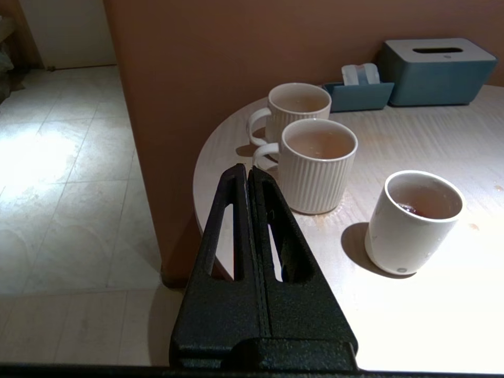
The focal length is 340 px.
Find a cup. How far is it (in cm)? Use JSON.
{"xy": [412, 220], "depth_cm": 32.6}
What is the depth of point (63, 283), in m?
1.233
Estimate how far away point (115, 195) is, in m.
1.558
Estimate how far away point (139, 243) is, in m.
1.356
